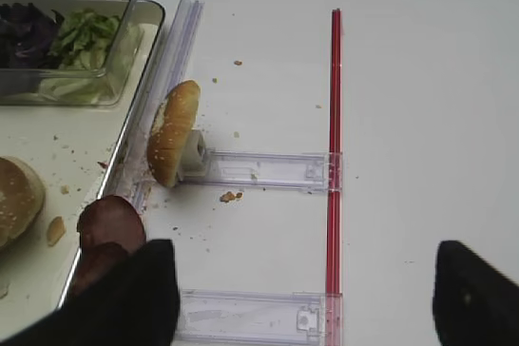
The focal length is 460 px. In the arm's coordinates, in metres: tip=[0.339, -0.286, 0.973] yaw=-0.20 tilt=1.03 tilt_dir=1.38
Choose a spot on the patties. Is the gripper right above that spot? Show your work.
Patties: pixel (109, 222)
Going straight down, the gripper lands: below the picture
Offset right in the picture ≈ -0.143 m
Offset up in the picture ≈ 0.114 m
Picture right, in the arm's axes = (cos(yaw), sin(yaw)) = (cos(-0.20), sin(-0.20)) = (0.980, -0.199)
Picture up, in the arm's axes = (-sin(yaw), cos(yaw)) = (0.199, 0.980)
Move = offset right × picture right + offset up × picture up = -0.143 × (0.980, -0.199) + 0.114 × (0.199, 0.980) = (-0.117, 0.140) m
Target = tip + move = (0.339, -0.286) + (-0.117, 0.140) = (0.222, -0.146) m
Distance to move = √((-0.117)² + 0.140²) = 0.182 m
Lined up (within 0.02 m)? 0.182 ≥ 0.02, so no
